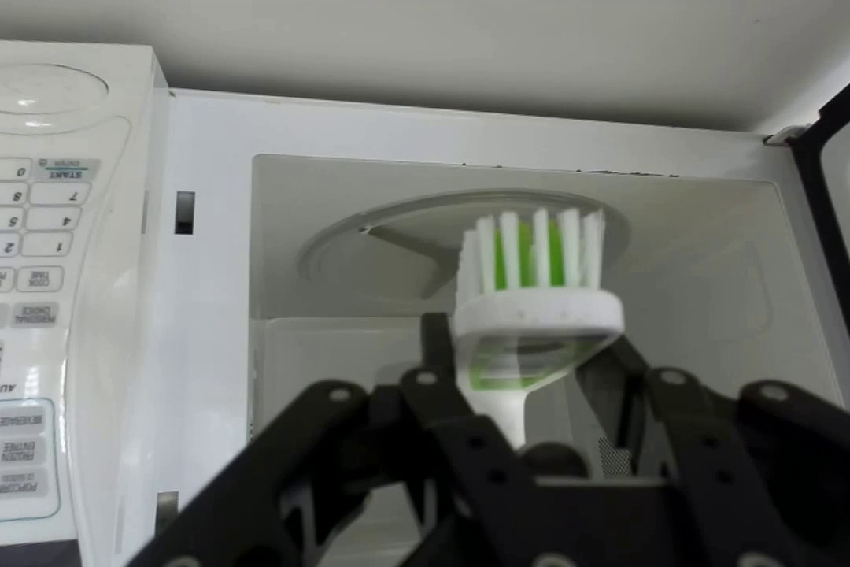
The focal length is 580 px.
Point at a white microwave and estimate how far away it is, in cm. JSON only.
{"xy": [372, 127], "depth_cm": 34.2}
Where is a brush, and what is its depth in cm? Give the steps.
Location: (540, 311)
Edges: (452, 337), (623, 313)
Apparent span = √((623 − 452)² + (337 − 313)²) = 173 px
Real span ≈ 4.3 cm
Depth = focal length × real span ÷ apparent span = 580 × 4.3 ÷ 173 = 14.4 cm
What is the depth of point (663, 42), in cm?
33.3
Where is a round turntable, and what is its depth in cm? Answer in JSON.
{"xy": [465, 209], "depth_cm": 40.0}
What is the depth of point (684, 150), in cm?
38.7
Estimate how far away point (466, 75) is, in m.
0.349
